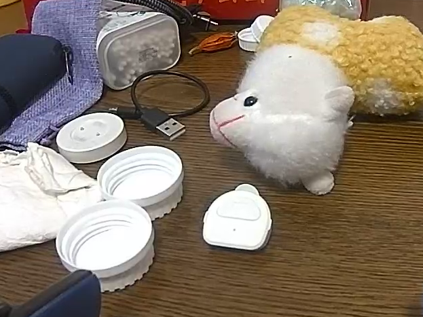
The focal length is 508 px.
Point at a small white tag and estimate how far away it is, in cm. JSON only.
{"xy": [237, 220], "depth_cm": 20.9}
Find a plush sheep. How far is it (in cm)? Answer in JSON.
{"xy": [320, 98], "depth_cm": 22.6}
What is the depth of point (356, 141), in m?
0.28
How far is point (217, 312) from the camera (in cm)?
18.5
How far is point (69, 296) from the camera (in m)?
0.11
